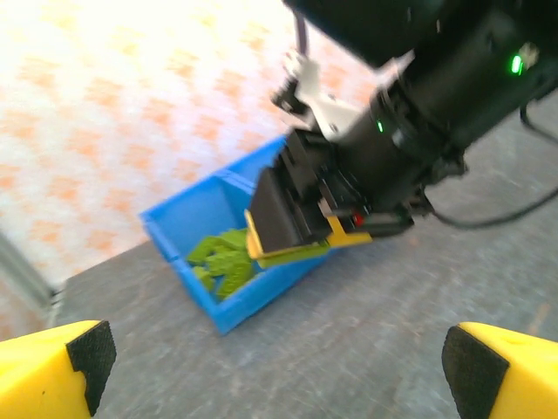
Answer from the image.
Am I right that the spot at pixel (143, 323) is closer to the camera than the spot at pixel (65, 205), or not? Answer yes or no. Yes.
Is the spot at pixel (533, 225) less than 100 centimeters out from the lens? Answer yes or no. Yes.
What distance separates the spot at pixel (120, 199) from the camera in cm? 67 centimeters or so.
please estimate depth for the spot at pixel (376, 280)
Use cm. That's 45 centimeters.
Check: the spot at pixel (425, 235) nearer than 90 centimeters to camera? Answer yes or no. Yes.
